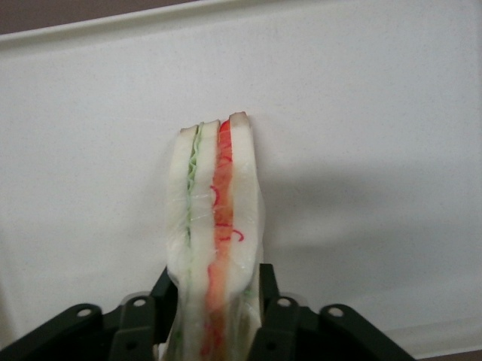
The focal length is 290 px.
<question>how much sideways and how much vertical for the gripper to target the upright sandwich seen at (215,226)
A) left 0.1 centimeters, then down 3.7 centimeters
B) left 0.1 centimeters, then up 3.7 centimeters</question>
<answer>B</answer>
